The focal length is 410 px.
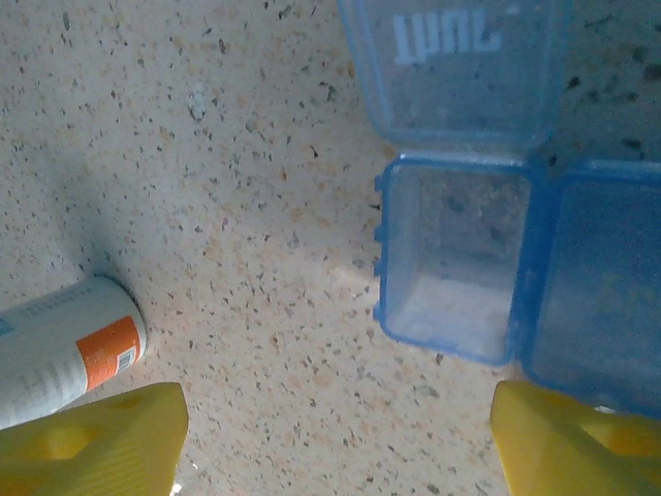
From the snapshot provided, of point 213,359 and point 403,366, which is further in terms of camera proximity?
point 213,359

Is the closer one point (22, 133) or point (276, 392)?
point (276, 392)

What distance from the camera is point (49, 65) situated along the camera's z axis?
15.1cm

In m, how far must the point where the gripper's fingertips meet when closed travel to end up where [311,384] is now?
0.044

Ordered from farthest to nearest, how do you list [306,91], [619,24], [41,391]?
[41,391]
[306,91]
[619,24]

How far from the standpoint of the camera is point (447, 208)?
9.2 centimetres

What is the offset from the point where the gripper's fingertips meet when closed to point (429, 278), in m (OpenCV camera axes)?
(0.023, -0.028, 0.007)

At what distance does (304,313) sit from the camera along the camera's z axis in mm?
126

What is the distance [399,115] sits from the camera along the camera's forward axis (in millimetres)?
91

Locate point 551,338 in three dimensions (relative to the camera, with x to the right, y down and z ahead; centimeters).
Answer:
(4.8, 1.9, 8.8)

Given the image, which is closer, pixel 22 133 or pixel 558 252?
pixel 558 252

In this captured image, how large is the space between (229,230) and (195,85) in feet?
0.146

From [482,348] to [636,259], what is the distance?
1.50 inches

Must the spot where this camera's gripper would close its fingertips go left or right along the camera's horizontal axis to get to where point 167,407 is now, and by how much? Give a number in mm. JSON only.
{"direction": "left", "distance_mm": 36}

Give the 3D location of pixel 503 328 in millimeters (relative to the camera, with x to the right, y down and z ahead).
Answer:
(40, 18, 94)

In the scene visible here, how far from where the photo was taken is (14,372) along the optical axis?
13.6 cm

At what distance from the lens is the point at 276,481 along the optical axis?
0.541ft

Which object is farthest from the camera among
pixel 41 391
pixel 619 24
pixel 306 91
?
pixel 41 391

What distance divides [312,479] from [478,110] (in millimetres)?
140

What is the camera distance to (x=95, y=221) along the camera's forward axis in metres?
0.170

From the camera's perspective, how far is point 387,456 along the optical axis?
0.128m

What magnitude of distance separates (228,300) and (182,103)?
66 millimetres

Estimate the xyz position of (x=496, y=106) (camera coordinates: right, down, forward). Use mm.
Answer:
(33, -29, 81)

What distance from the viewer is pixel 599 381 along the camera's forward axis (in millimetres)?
85

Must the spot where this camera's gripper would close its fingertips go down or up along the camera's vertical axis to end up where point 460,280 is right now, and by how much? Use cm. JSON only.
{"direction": "up", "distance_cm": 2.8}

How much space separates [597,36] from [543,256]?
4.1cm
